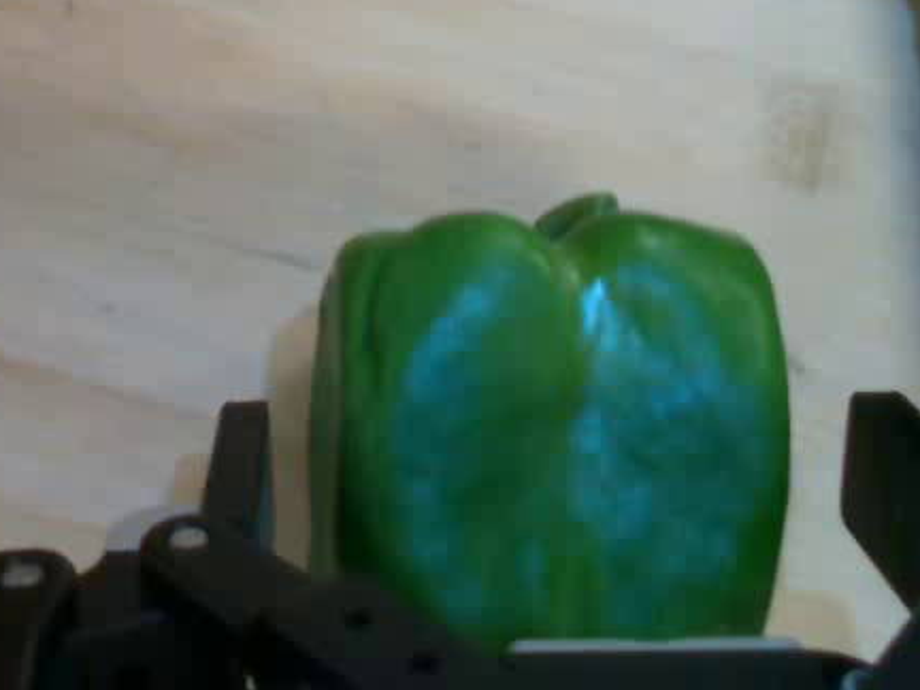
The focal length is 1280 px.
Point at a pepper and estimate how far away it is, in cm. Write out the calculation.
Position in the image: (554, 418)
Endpoints: (311, 420), (789, 420)
Span in the image = 789 - 311 = 478 px
True span ≈ 6.7 cm
Depth = focal length · true span / span in the image = 1280 · 6.7 / 478 = 17.9 cm
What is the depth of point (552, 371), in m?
0.18
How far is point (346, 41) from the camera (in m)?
0.25
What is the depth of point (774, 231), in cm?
23.4
